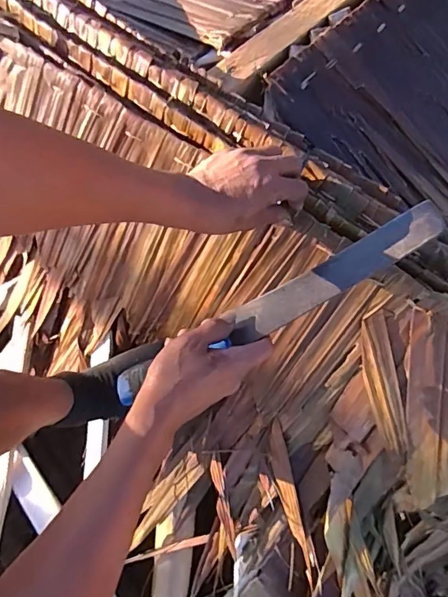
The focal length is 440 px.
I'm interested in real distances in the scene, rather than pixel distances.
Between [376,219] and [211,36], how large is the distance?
331 millimetres

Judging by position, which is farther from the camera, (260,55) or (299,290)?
(260,55)

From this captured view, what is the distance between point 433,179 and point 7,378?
57.5cm

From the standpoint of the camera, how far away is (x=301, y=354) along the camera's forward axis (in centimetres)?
54.1

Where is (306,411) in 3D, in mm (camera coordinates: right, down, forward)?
(108, 144, 587)

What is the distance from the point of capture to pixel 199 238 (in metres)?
0.525

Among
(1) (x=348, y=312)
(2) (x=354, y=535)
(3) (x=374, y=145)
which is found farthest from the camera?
(2) (x=354, y=535)

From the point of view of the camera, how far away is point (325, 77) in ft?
1.818

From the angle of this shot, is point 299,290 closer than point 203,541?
Yes

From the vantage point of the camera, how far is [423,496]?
58.6 cm

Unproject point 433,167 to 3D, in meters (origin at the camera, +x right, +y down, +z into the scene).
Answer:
(0.296, -0.185, 0.595)

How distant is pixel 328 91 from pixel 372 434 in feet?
1.472

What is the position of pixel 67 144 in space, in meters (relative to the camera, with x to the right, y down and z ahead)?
(-0.108, -0.107, 0.301)

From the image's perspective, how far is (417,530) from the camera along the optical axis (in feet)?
2.106

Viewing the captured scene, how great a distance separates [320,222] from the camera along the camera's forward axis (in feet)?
1.575

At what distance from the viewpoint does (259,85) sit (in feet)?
1.762

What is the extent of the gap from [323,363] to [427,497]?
225 mm

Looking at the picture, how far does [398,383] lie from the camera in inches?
20.84

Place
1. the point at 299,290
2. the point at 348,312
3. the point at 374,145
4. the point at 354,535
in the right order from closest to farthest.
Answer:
1. the point at 299,290
2. the point at 348,312
3. the point at 374,145
4. the point at 354,535

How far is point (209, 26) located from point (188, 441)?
573 millimetres

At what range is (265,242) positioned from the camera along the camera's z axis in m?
0.500

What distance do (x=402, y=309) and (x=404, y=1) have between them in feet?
1.446

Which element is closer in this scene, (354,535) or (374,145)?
(374,145)
